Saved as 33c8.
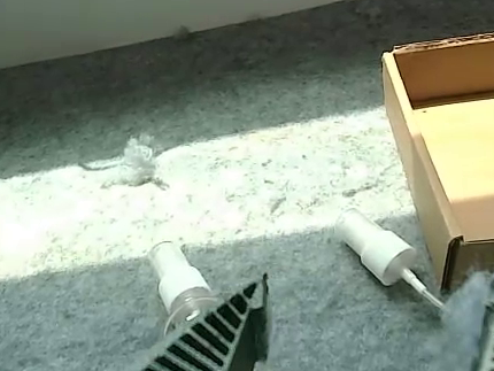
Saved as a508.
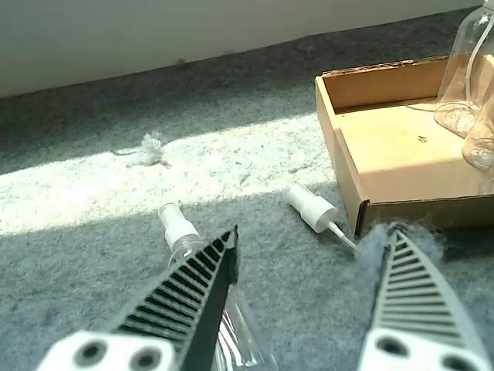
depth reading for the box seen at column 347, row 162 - 244 millimetres
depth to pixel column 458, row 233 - 244 millimetres
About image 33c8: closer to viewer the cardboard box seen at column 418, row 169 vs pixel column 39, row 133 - the cardboard box seen at column 418, row 169
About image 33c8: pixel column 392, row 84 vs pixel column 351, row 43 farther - pixel column 351, row 43
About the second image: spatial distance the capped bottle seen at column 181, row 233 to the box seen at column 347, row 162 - 126 millimetres
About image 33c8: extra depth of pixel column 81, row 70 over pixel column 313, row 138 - 106 millimetres
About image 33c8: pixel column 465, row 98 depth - 337 millimetres
